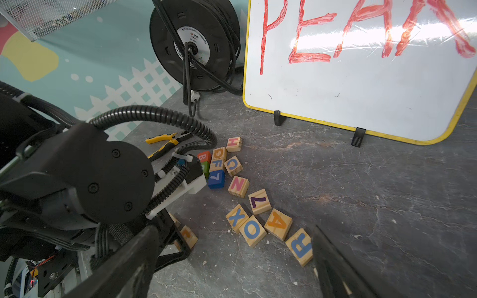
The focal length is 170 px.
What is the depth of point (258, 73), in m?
0.387
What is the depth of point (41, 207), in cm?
12.6
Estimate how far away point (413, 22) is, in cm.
21.7
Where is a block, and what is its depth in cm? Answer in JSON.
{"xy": [278, 223], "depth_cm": 24.2}
